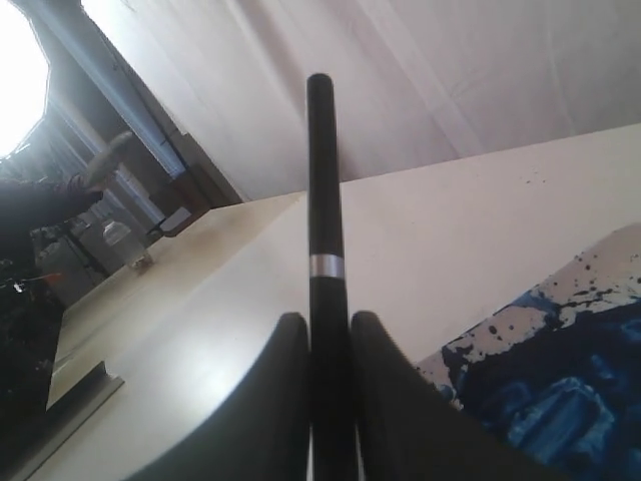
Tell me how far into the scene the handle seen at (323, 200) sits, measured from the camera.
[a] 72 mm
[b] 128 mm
b
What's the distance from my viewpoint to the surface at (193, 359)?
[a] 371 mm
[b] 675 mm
b
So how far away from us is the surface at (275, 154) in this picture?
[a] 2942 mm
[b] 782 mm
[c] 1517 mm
c
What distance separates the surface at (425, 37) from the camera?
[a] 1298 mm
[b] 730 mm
b
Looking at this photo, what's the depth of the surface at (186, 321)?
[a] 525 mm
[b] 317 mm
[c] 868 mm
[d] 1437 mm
c
